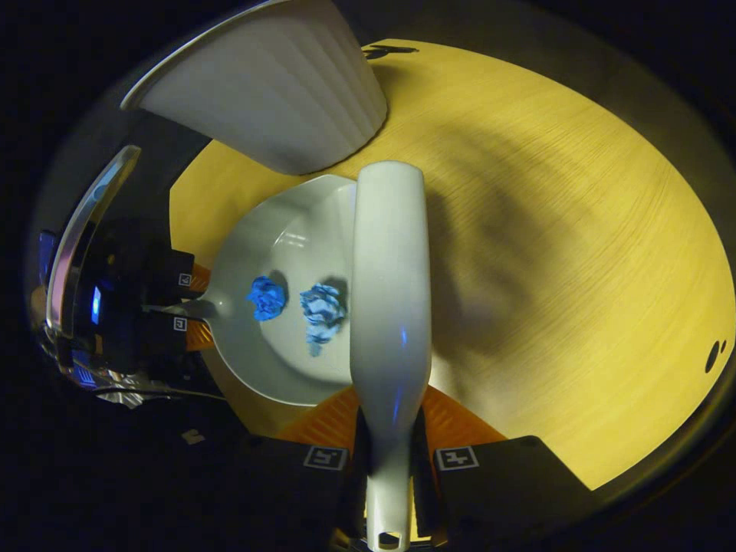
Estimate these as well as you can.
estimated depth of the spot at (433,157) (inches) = 8
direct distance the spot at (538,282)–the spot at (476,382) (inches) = 4
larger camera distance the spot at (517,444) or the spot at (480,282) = spot at (480,282)
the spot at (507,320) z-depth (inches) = 7
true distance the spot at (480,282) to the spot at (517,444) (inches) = 6
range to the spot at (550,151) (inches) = 7
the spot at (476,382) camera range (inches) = 7
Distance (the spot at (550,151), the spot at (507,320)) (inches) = 8
